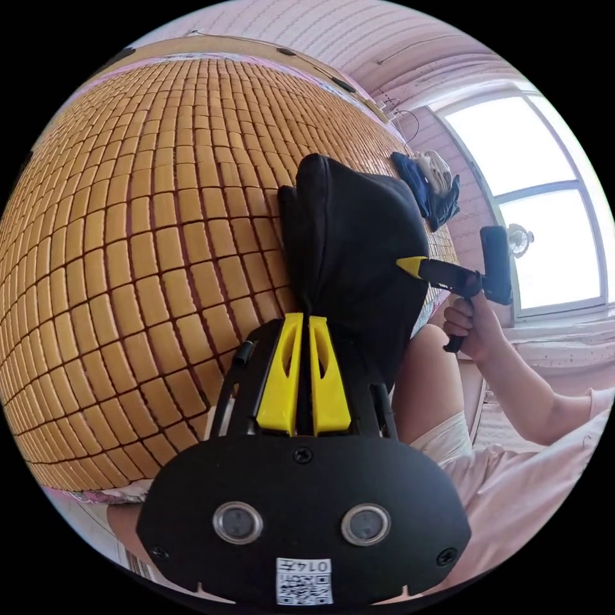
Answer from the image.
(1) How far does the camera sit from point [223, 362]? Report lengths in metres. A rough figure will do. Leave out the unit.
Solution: 0.15
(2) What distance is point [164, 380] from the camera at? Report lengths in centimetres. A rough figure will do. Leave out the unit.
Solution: 12
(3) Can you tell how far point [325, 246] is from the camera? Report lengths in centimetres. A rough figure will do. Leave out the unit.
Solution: 18
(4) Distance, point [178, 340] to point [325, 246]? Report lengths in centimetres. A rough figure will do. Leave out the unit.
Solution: 17
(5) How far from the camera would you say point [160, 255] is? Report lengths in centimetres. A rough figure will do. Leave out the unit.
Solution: 13
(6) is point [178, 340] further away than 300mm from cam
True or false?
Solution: false
